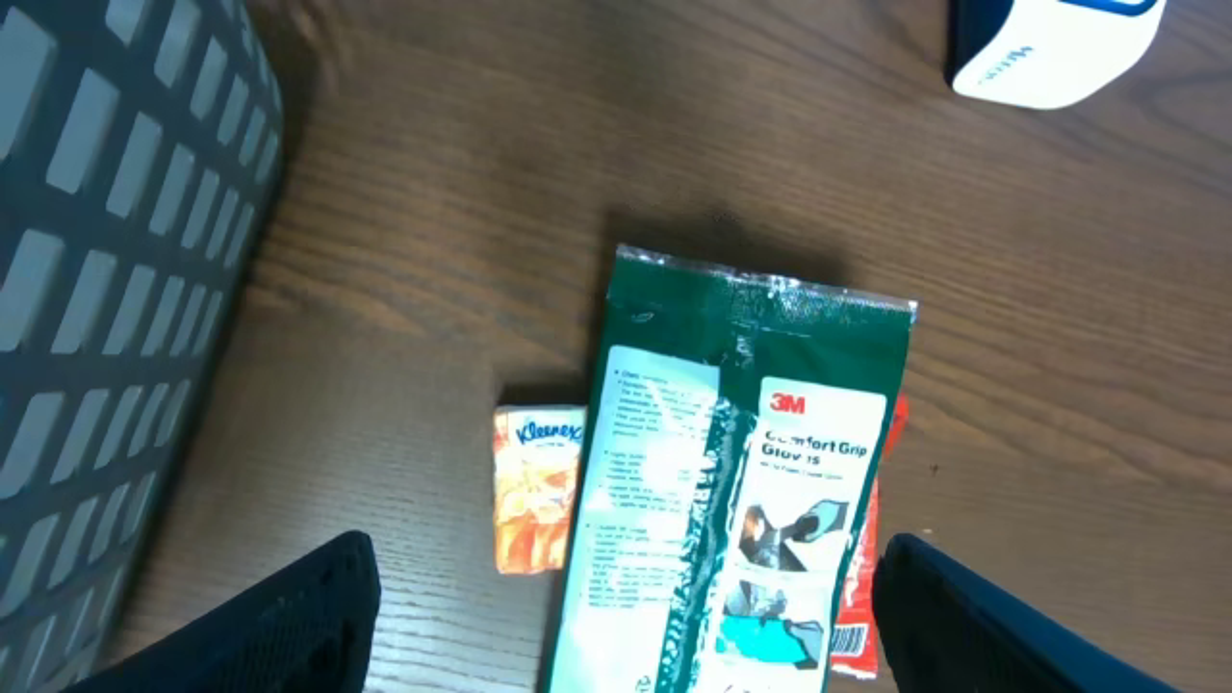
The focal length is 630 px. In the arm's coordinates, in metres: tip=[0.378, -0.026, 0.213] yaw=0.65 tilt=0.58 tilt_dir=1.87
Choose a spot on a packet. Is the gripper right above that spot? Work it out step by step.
Packet: at (751, 366)
Going straight down, the gripper lands at: (523, 458)
Offset right in the picture ≈ 0.098 m
Offset up in the picture ≈ 0.042 m
Picture right, in the arm's axes = (cos(yaw), sin(yaw)) = (cos(0.65), sin(0.65)) = (0.796, 0.605)
Picture up, in the arm's axes = (-sin(yaw), cos(yaw)) = (-0.605, 0.796)
Move = offset right · picture right + offset up · picture up = 0.098 · (0.796, 0.605) + 0.042 · (-0.605, 0.796) = (0.053, 0.093) m
New position = tip + move = (0.378, -0.026) + (0.053, 0.093) = (0.431, 0.067) m
Distance to move = √(0.053² + 0.093²) = 0.107 m
Lined up (within 0.02 m)? 0.107 ≥ 0.02, so no
